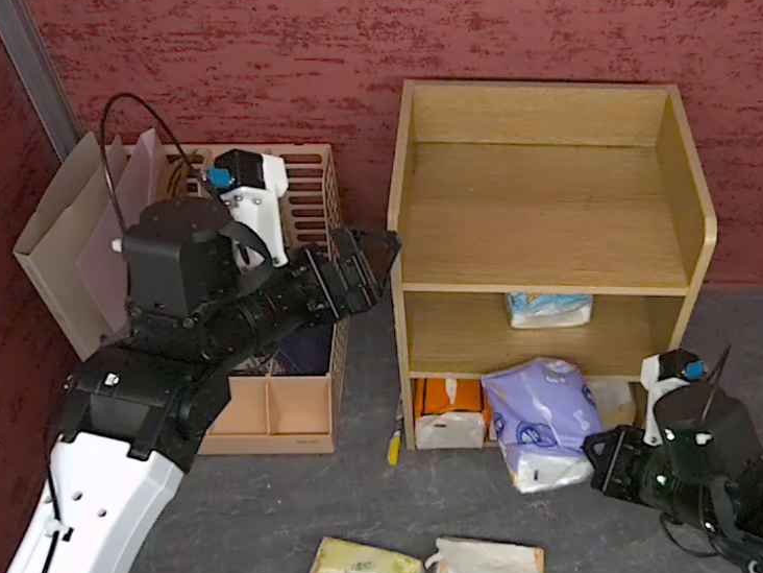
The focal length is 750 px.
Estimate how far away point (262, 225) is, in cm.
59.1
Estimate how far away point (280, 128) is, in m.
1.042
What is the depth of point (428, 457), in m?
1.030
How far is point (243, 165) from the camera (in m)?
0.577
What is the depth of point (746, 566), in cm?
54.0
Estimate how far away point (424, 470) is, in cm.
101.8
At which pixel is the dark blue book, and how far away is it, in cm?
(313, 358), 104.1 cm
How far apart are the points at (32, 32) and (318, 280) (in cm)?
64.5
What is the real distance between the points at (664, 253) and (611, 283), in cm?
7.8
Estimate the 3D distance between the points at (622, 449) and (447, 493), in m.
0.377
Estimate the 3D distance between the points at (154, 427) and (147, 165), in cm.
59.8
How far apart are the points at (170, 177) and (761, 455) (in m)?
0.792
